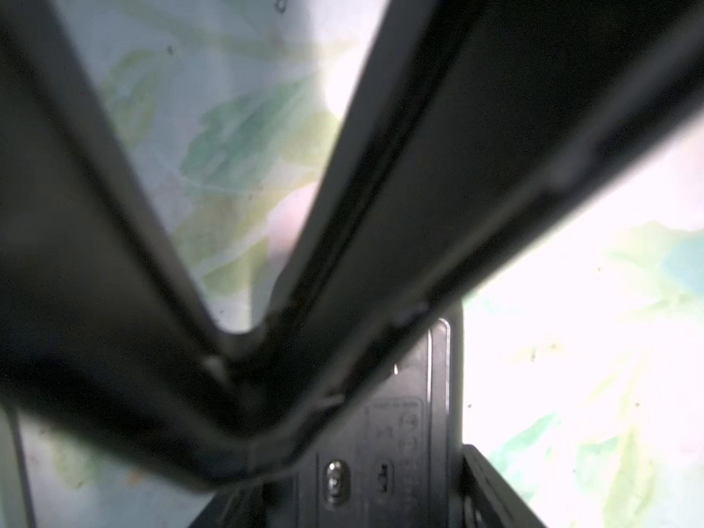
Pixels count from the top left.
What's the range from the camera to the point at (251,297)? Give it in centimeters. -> It's roughly 9 cm from the lens.
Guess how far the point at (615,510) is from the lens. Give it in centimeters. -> 9 cm.
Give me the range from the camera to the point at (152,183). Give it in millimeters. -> I'd estimate 91 mm.
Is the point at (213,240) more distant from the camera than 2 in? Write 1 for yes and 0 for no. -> 1
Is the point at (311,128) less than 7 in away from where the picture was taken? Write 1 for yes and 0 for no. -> 1
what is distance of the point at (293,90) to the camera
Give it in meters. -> 0.09 m.
